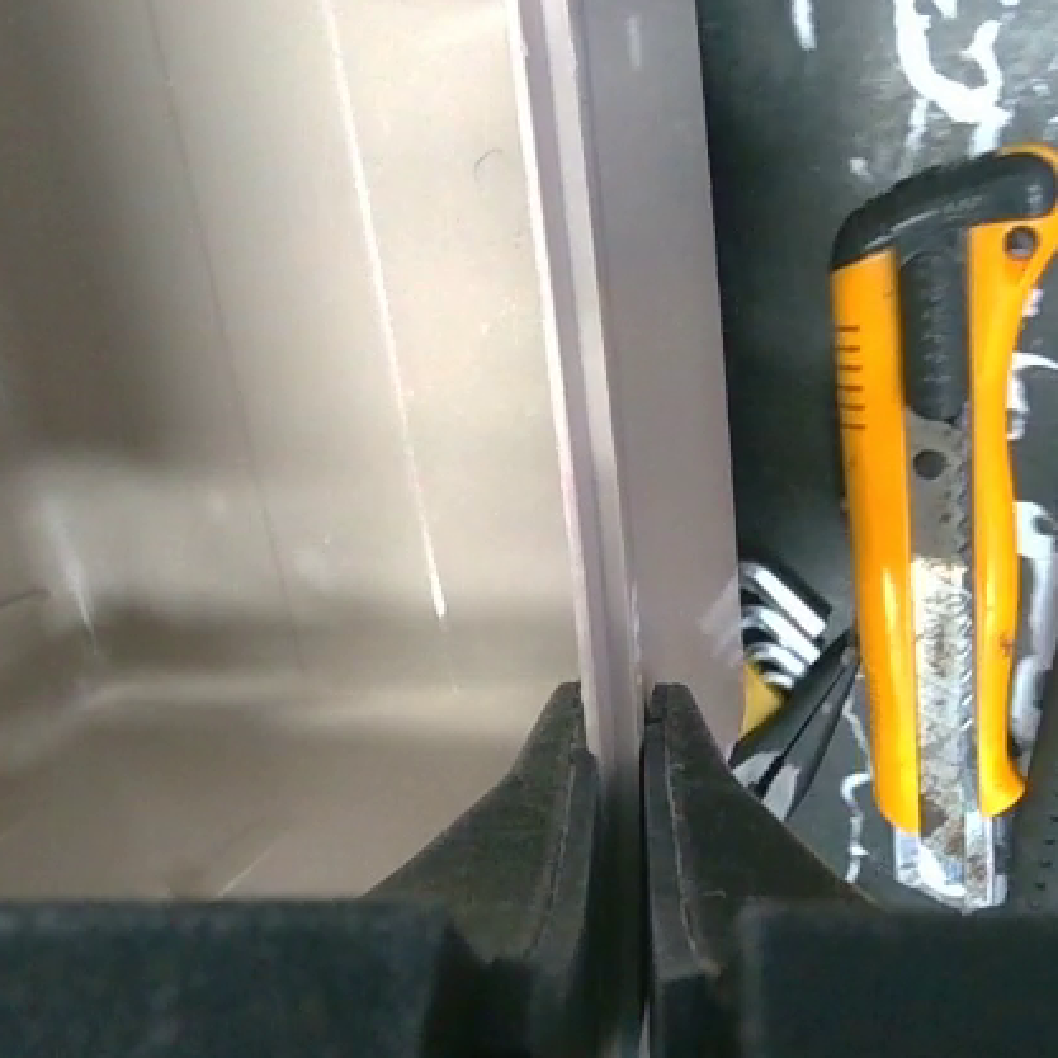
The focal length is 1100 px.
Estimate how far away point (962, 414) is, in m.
0.191
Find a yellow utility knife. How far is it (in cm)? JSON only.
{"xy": [947, 247], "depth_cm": 18.5}
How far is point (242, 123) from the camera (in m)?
0.223
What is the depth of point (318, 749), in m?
0.253
